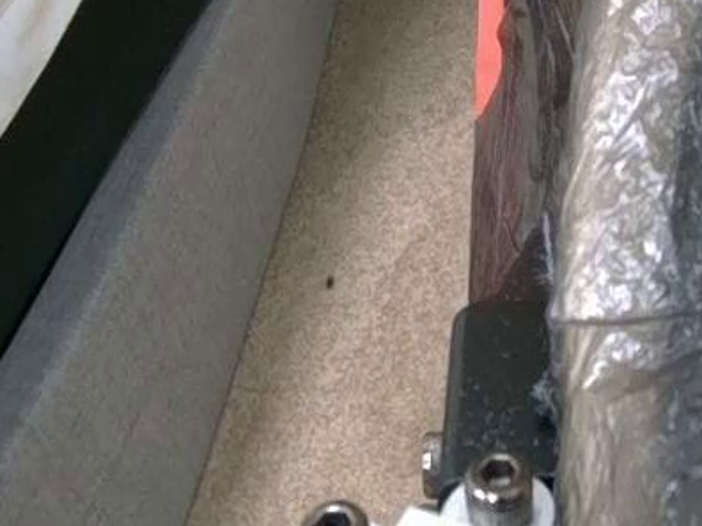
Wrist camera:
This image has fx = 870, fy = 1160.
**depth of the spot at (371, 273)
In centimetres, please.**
74.5 cm, roughly.

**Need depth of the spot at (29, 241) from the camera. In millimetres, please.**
That's 566 mm.

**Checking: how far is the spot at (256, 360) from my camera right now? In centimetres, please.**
I'd say 74.3 cm.

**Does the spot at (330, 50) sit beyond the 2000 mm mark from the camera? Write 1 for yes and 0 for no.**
0

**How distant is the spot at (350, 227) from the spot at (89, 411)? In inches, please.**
roughly 10.7 in

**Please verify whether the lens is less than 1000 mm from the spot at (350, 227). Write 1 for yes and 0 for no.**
1

